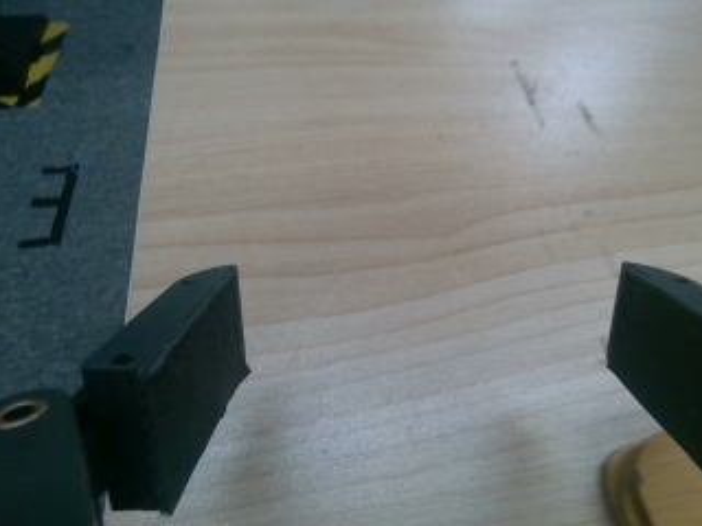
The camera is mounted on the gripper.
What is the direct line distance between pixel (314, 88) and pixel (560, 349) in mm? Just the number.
135
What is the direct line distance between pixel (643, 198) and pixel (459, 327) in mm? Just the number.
89
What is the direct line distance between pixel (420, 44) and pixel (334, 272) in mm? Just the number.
126
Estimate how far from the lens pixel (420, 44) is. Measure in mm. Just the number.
211
